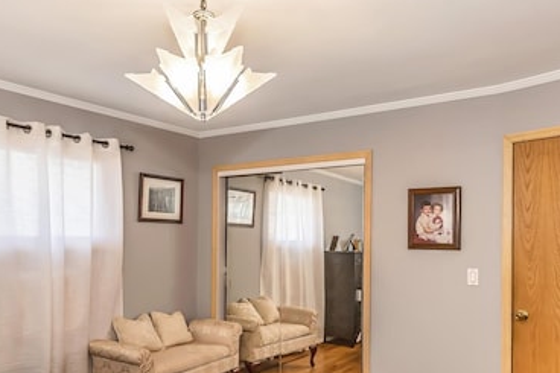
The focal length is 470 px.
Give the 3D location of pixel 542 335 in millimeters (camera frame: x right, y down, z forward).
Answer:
(1651, 947, 2953)

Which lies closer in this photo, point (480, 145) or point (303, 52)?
point (303, 52)

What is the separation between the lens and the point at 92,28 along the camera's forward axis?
2.44 m

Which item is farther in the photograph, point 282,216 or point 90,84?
point 282,216

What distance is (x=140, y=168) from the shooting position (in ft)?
13.8

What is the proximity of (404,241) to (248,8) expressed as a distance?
6.89 ft

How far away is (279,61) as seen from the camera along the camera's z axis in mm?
2894

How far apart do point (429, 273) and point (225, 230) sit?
201 centimetres

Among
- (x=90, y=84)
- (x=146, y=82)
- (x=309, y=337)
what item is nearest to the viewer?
(x=146, y=82)

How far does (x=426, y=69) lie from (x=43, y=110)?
8.89ft

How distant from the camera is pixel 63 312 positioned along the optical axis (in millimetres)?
3370

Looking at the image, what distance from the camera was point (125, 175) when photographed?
4.07 m

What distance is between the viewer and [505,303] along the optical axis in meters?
3.08

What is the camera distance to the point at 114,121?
4031 mm

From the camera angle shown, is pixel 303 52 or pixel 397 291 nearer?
pixel 303 52

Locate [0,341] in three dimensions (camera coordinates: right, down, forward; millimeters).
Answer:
(-1882, 1046, 3000)

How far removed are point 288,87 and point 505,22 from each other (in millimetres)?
1417

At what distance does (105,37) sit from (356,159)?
2.08m

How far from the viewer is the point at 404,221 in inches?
141

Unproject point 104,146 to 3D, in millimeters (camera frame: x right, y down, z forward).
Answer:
(-1438, -312, 3839)

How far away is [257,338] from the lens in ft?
13.9

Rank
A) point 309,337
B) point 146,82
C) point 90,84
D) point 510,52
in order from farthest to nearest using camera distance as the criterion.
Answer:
point 309,337, point 90,84, point 510,52, point 146,82

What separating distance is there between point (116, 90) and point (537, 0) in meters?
2.63
